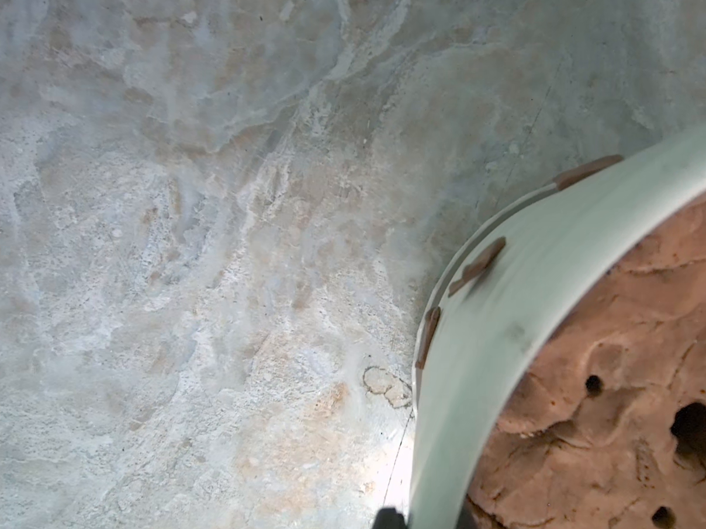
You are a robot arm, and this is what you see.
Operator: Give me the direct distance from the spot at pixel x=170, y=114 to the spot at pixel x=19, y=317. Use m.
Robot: 0.151 meters
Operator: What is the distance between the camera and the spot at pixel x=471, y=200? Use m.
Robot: 0.222 meters
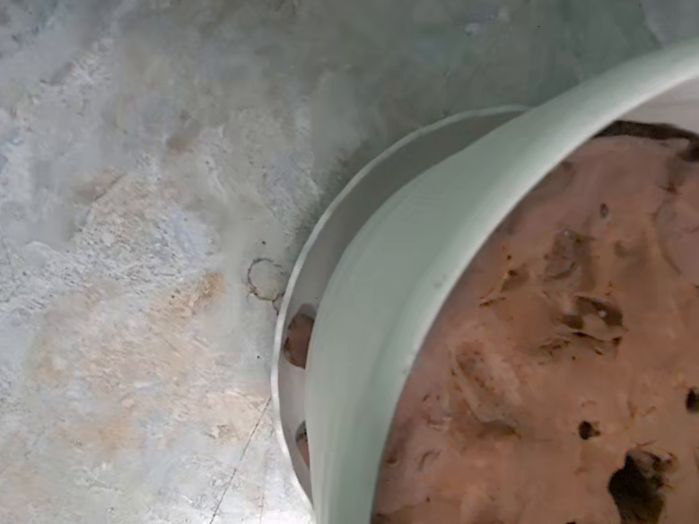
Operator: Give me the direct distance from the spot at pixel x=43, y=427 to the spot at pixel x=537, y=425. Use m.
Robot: 0.213 meters
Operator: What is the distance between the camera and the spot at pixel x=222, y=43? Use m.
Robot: 0.268 meters
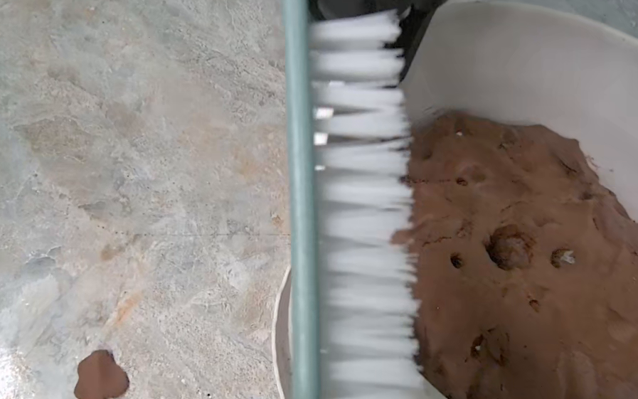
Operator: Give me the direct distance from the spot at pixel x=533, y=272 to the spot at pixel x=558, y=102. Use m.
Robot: 0.089 meters
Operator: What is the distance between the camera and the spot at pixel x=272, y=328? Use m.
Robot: 0.294 meters
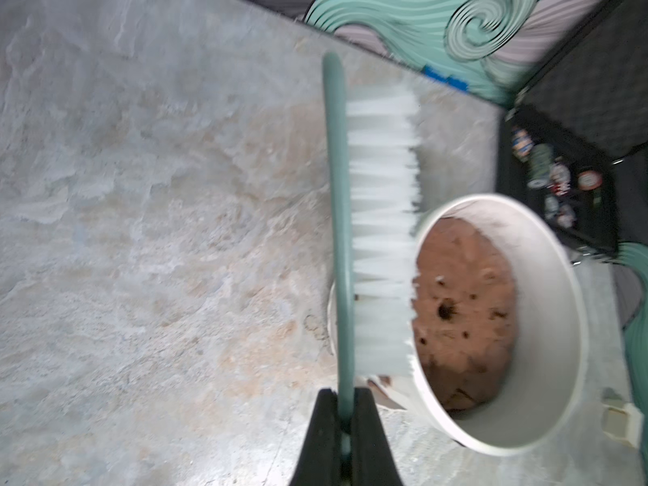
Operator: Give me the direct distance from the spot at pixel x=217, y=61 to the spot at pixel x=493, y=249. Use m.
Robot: 0.405 meters
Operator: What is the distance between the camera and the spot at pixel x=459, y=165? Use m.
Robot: 0.447 meters
